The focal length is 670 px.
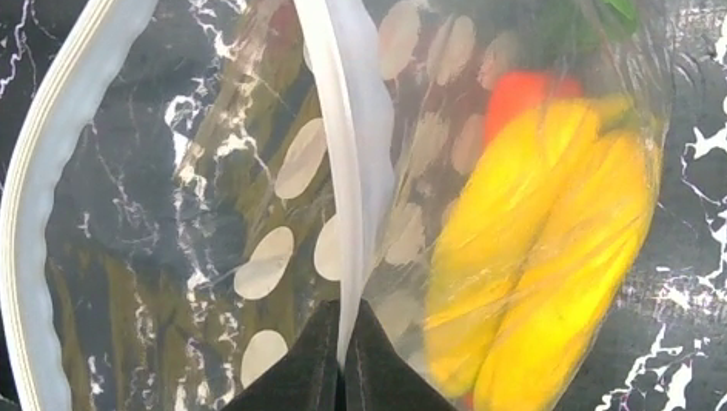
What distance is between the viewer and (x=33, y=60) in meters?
0.41

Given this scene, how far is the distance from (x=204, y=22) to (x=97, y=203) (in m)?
0.13

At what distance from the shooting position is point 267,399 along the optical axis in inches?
3.49

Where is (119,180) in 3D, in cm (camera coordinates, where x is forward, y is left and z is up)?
(40.2, 14.8, 1.5)

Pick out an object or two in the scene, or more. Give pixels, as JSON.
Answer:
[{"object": "clear zip-top bag", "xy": [205, 203]}, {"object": "yellow toy banana", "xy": [536, 267]}, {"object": "pale zipper strip", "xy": [336, 51]}]

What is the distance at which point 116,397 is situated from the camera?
1.346 feet

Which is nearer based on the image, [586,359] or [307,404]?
[307,404]

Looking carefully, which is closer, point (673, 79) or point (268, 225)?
point (673, 79)

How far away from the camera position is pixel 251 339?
1.286 ft

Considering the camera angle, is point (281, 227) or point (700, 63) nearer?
point (700, 63)

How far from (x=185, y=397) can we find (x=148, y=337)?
43mm

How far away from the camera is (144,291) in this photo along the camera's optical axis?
40.4cm

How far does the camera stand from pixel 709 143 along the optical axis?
317 millimetres

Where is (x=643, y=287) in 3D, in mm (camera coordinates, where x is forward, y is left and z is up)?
(334, -139, -41)

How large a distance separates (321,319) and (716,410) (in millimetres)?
288

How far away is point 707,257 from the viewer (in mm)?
324

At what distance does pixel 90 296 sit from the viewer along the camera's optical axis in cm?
41.2

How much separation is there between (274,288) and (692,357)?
0.22 metres
